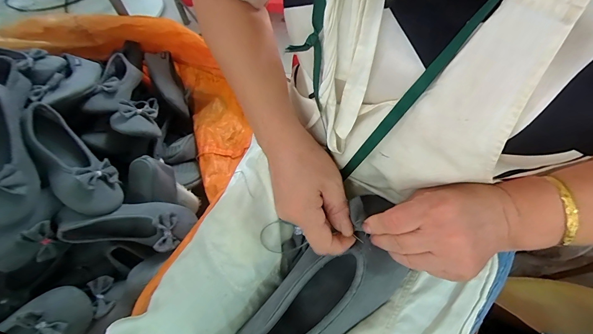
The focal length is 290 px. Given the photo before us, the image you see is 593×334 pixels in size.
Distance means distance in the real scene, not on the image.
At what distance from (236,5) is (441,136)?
24.3cm

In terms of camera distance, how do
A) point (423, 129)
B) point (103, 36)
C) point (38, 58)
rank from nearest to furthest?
point (423, 129) < point (38, 58) < point (103, 36)

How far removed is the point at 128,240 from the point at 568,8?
0.671 meters

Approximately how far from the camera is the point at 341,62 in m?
0.208

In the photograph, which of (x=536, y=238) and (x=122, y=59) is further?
(x=122, y=59)

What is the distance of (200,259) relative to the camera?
334 millimetres

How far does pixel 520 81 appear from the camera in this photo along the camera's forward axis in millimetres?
143

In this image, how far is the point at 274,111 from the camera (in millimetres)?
296

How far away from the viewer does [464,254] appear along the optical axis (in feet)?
0.719

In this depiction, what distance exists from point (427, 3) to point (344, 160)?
15.2cm

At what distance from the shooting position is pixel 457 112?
0.178 metres

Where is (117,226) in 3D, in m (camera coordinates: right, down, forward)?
(-0.343, 0.115, 0.578)

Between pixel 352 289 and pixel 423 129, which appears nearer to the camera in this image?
pixel 423 129

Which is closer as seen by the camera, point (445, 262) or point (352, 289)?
point (445, 262)

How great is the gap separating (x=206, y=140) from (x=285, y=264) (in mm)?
470

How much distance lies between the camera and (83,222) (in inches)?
21.04

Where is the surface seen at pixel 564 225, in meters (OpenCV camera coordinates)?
(0.213, 0.046, 0.226)

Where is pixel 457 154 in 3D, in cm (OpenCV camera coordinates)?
(11.2, -0.9, 20.1)

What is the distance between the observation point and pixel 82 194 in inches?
20.79

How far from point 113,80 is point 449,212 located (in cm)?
77.0

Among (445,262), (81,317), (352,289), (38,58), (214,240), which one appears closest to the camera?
(445,262)

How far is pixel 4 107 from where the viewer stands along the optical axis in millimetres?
531

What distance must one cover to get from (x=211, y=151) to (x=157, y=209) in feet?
0.629
